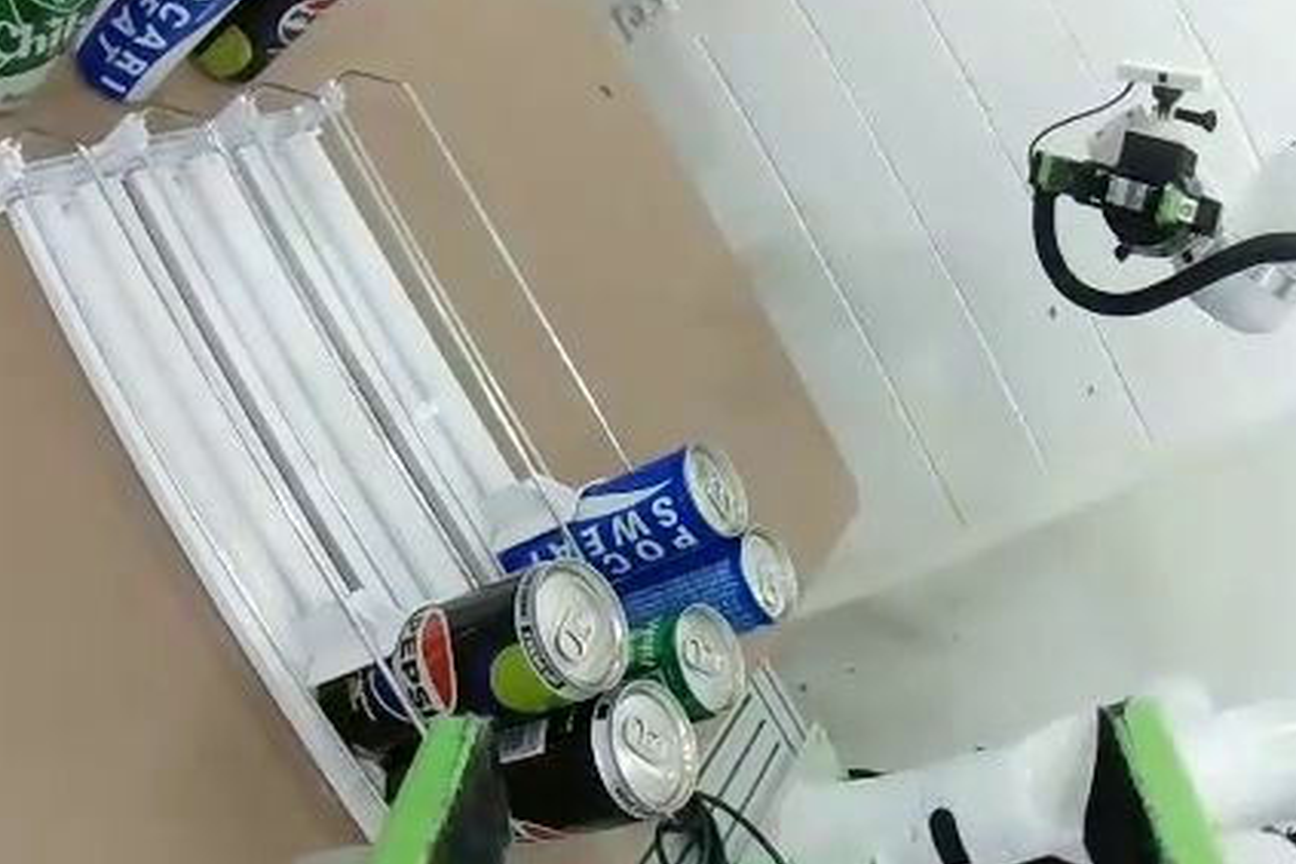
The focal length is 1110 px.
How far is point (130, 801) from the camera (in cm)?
38.4
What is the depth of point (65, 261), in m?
0.449
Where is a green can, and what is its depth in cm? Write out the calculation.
Location: (690, 651)
Edges: (668, 619), (709, 718)
Apparent span = √((709 - 668)² + (718 - 619)²) = 107 px
Physical span ≈ 4.7 cm
Depth = focal length × physical span / apparent span = 1110 × 4.7 / 107 = 48.8 cm
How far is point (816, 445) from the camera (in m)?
1.012
